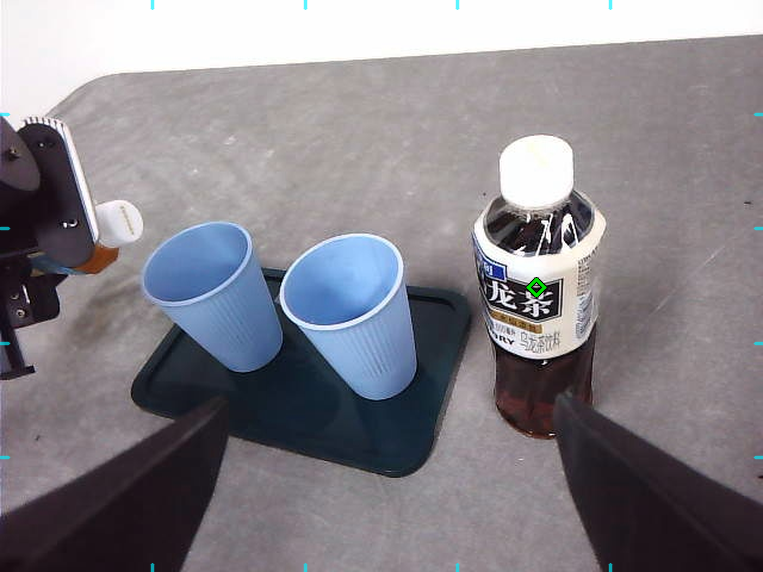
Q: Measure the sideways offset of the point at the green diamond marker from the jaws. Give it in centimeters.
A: right by 6.6
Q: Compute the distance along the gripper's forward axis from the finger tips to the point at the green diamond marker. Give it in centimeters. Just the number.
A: 12.4
